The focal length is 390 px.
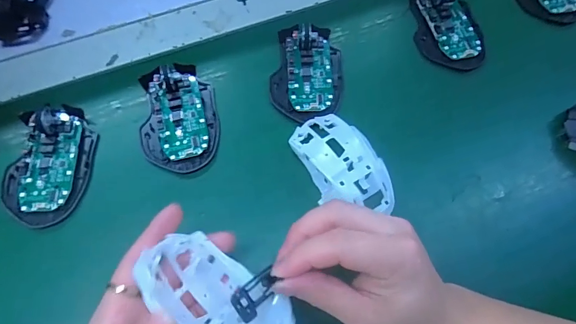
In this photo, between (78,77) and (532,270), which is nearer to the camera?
(532,270)

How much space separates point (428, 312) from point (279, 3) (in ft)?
1.177

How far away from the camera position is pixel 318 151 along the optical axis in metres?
0.347

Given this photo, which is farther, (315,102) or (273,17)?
(273,17)

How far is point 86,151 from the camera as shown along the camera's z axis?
369mm

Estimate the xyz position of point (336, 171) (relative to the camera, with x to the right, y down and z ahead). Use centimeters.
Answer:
(4.2, 0.8, 33.6)

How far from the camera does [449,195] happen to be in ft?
1.201

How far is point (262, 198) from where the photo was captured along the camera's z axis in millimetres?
392

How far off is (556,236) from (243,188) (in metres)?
0.299

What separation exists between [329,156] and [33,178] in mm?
270

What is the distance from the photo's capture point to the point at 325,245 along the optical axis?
0.235 metres

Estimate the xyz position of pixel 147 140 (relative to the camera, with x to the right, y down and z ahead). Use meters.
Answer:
(-0.137, -0.021, 0.378)

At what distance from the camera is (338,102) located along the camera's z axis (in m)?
0.396

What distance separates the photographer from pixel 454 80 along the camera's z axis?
418mm

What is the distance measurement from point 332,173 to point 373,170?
3.9cm

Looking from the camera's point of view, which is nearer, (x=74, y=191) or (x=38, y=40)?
(x=74, y=191)

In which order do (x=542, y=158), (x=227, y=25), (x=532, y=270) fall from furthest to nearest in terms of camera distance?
(x=227, y=25) > (x=542, y=158) > (x=532, y=270)

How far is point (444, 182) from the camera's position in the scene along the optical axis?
373mm

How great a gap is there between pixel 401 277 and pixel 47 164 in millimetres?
323

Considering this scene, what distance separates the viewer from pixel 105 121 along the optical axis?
383mm

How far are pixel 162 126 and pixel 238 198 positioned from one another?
0.338 feet

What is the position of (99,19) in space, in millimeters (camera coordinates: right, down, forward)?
(-211, -159, 432)

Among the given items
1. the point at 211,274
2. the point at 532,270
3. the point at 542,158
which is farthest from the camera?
the point at 542,158
